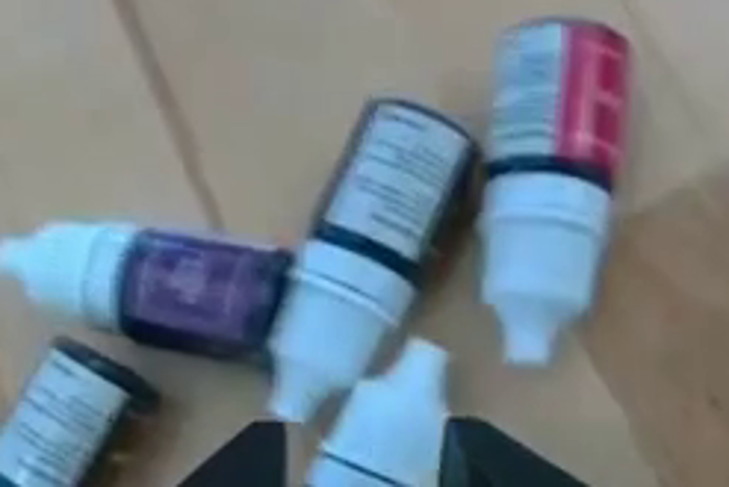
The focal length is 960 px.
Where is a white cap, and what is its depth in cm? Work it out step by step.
Pixel: (63, 261)
Endpoints: (51, 309), (71, 223)
Apparent size = √((71 − 51)² + (309 − 223)²) = 88 px
Actual size ≈ 1.4 cm
Distance = focal length × actual size ÷ apparent size = 960 × 1.4 ÷ 88 = 15.3 cm
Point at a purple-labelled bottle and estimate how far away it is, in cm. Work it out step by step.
Pixel: (169, 287)
Endpoints: (128, 334), (149, 227)
Apparent size = √((149 − 128)² + (334 − 227)²) = 109 px
Actual size ≈ 1.6 cm
Distance = focal length × actual size ÷ apparent size = 960 × 1.6 ÷ 109 = 14.1 cm
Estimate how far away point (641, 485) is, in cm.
13.2
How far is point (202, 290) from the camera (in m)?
0.138
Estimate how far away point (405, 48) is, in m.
0.158
